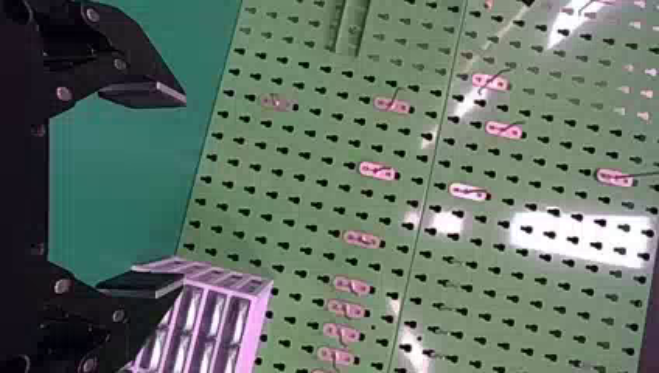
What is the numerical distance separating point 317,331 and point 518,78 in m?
0.698

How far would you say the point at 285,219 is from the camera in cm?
72.8

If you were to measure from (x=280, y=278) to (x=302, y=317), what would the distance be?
0.093m

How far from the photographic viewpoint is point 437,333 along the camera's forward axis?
69.7cm

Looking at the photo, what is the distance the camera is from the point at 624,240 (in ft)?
2.303

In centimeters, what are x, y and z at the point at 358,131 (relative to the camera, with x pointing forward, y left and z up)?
(73.1, -6.4, 12.5)

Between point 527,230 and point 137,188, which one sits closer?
point 137,188

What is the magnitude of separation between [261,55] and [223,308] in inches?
21.46

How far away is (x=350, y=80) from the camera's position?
0.739m

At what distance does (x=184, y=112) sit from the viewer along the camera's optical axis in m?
0.618

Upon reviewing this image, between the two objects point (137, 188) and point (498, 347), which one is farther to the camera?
point (498, 347)

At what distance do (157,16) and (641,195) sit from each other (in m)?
0.975

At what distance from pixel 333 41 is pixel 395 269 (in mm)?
523

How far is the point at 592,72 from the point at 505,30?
8.24 inches

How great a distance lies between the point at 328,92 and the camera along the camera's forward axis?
0.738 meters

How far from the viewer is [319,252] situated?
713 mm

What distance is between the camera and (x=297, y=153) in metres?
0.730

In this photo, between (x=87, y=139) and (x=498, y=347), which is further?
(x=498, y=347)

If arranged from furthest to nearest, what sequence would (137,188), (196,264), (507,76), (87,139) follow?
1. (507,76)
2. (196,264)
3. (137,188)
4. (87,139)

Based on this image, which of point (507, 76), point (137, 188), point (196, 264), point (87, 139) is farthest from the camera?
point (507, 76)

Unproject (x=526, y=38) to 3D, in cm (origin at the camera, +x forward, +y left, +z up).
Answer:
(73.8, -43.8, 33.5)

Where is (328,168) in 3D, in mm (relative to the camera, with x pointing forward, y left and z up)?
(726, 0, 44)

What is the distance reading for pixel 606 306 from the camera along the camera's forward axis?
2.276 feet
